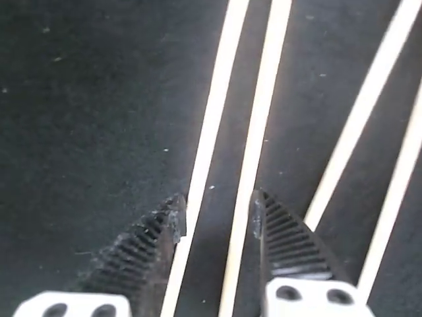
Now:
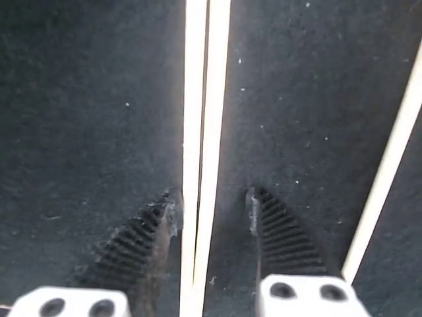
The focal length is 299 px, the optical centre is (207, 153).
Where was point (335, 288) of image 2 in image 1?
on the gripper
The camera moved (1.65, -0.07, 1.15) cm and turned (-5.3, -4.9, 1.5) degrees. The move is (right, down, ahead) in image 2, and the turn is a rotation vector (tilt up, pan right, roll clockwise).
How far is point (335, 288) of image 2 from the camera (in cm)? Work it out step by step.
In image 1: it moves with the camera, so can't triangulate
Depth ≈ 7.7 cm
